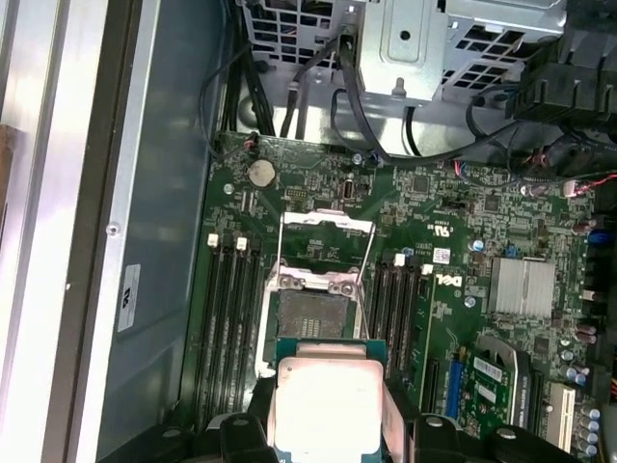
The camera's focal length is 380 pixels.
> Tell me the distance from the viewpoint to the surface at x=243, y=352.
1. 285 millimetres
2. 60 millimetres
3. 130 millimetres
1
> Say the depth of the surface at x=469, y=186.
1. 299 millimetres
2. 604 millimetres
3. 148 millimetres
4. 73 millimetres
1
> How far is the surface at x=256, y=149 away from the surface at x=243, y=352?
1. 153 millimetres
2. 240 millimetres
1
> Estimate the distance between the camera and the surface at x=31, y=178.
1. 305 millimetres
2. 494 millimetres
1
